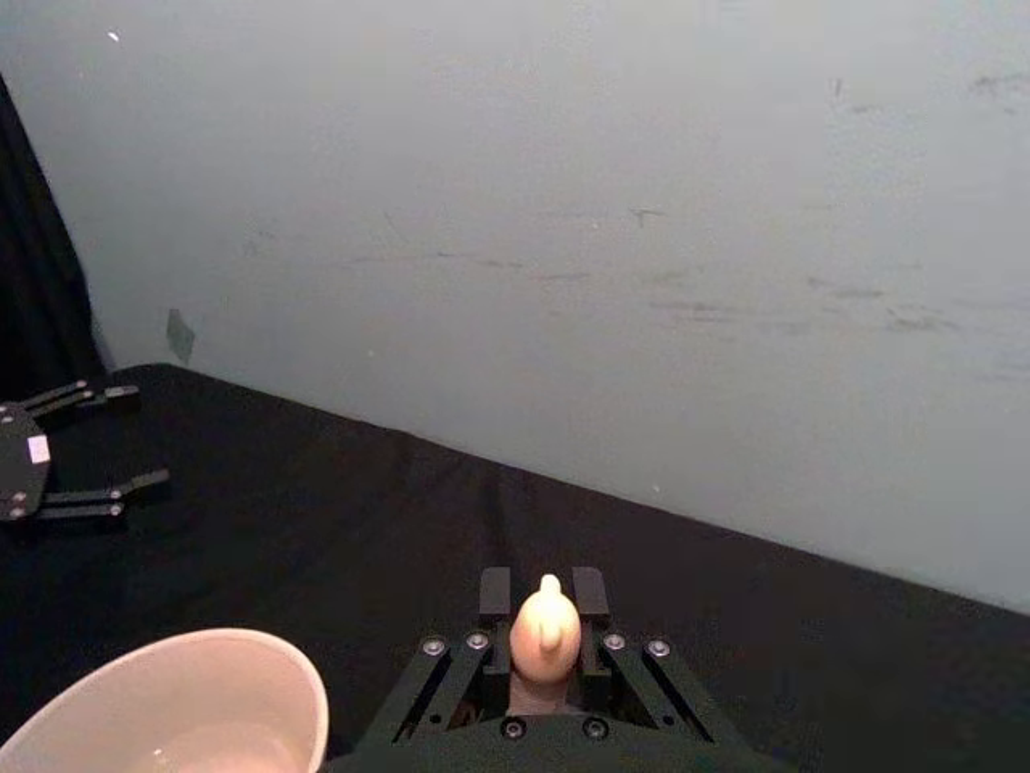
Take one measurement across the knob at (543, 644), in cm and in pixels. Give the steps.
True size ≈ 1.5 cm
Edge pixels: (510, 644), (578, 645)
Size in pixels = √((578 - 510)² + (645 - 644)²) = 68 px
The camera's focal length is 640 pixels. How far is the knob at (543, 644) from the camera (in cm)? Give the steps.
Depth = focal length × true size / size in pixels = 640 × 1.5 / 68 = 14.1 cm
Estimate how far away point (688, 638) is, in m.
0.363
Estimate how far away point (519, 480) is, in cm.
51.8
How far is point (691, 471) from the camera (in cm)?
45.9
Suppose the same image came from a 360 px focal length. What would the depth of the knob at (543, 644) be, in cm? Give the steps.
Depth = focal length × true size / size in pixels = 360 × 1.5 / 68 = 7.9 cm
